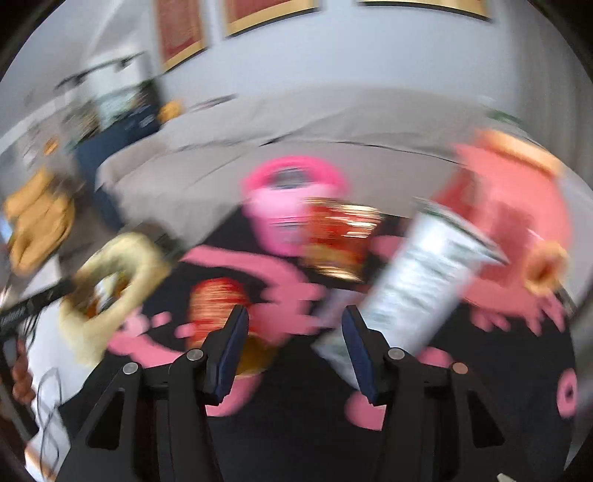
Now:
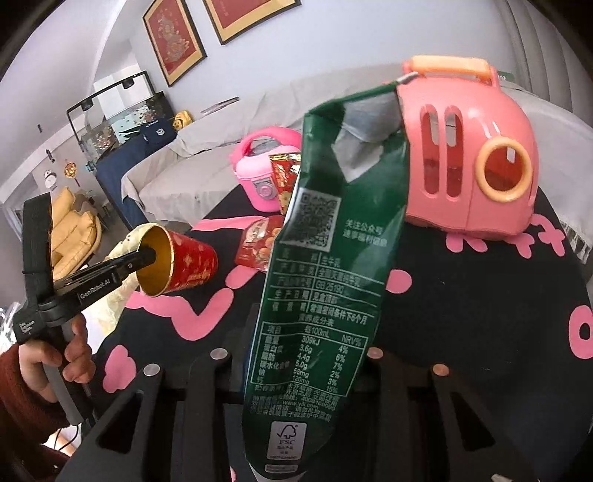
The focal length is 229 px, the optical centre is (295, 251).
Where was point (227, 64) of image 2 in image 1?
[228, 59]
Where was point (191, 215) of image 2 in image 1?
[168, 220]
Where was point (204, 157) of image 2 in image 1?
[190, 157]
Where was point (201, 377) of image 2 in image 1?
on the gripper
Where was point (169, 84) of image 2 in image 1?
[165, 71]
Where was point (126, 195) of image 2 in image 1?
[103, 183]
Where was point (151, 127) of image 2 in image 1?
[138, 114]
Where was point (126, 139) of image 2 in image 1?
[110, 123]
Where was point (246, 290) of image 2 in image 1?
[272, 360]
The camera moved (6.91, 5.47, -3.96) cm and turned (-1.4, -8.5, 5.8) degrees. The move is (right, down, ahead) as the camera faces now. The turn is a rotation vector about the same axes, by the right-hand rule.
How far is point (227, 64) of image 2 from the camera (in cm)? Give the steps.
In image 1: (228, 59)
Lens distortion: too large to triangulate
Estimated depth ≈ 120.3 cm
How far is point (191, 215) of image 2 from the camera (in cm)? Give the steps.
In image 1: (168, 220)
Lens distortion: too large to triangulate
Estimated depth ≈ 105.3 cm
